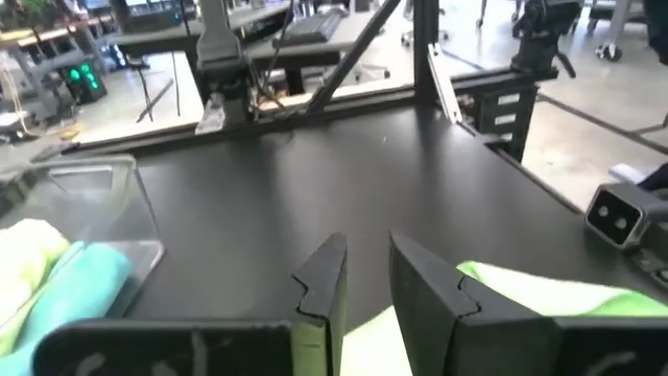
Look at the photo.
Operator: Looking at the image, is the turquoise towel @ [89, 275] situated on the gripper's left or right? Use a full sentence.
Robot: With the gripper as reference, the turquoise towel @ [89, 275] sits to the left.
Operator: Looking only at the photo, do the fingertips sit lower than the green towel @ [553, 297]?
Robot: No.
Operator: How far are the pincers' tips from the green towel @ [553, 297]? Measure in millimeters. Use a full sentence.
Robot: The gap from the gripper tips to the green towel @ [553, 297] is around 226 millimeters.
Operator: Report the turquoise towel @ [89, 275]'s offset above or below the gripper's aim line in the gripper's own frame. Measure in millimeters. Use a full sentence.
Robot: The gripper's vertical error to the turquoise towel @ [89, 275], expressed in its own frame, is 125 millimeters down.
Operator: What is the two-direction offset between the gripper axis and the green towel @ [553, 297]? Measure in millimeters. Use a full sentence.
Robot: The alignment correction needed for the green towel @ [553, 297] in gripper coordinates is 157 millimeters right and 110 millimeters down.
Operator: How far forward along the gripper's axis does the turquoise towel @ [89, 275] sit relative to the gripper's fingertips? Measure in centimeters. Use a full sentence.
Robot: Measured along the approach axis, the fingertips are short of the turquoise towel @ [89, 275] by 16.9 centimeters.
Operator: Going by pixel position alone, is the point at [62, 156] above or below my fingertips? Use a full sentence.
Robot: In the shot, the point at [62, 156] is above the fingertips.
